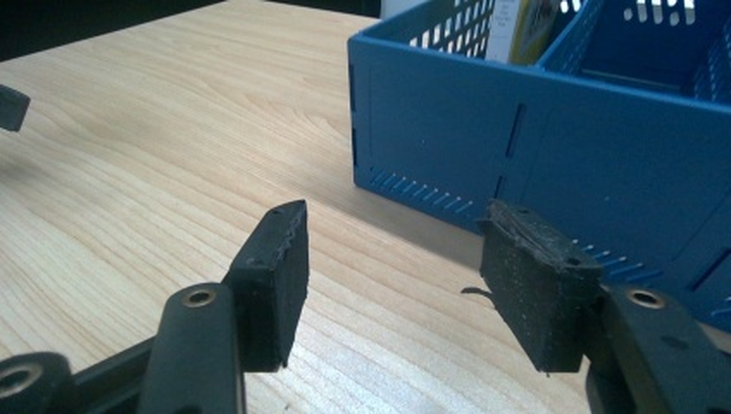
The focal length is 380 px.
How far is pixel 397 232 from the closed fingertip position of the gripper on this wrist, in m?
0.09

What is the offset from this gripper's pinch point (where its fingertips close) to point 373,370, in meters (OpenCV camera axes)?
(-0.005, 0.055, 0.033)

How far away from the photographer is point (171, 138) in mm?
282

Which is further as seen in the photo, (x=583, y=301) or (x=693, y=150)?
(x=693, y=150)

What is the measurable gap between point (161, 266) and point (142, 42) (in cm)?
39.8

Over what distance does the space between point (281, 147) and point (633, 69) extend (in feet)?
1.01

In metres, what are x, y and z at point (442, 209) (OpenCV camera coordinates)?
(0.042, 0.001, 0.202)

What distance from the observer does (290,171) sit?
24.6cm

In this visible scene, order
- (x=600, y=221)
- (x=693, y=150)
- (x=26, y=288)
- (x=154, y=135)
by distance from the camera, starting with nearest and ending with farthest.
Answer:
(x=693, y=150), (x=600, y=221), (x=26, y=288), (x=154, y=135)

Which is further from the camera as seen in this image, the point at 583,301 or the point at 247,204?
the point at 247,204

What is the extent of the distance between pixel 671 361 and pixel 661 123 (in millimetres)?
103

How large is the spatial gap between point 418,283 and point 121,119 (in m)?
0.28

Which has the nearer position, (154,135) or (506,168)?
(506,168)

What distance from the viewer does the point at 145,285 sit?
0.18 m

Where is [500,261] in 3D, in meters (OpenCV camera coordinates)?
(0.034, 0.013, 0.091)

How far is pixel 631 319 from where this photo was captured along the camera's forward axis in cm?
5.9

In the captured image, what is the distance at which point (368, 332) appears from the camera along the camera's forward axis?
158 millimetres

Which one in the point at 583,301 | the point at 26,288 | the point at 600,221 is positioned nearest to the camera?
the point at 583,301

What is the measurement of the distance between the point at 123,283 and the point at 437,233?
0.16 m

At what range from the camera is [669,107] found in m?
0.12

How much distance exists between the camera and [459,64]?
5.92 inches

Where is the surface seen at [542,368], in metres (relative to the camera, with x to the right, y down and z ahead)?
(0.037, 0.033, 0.076)

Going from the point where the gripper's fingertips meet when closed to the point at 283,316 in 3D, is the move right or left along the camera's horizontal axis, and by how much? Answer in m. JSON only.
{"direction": "left", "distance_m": 0.025}

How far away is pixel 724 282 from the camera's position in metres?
0.14

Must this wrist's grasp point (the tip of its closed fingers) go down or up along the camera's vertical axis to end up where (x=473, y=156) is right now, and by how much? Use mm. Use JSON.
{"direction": "up", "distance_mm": 32}

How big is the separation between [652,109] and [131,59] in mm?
479

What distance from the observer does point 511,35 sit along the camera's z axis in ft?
0.86
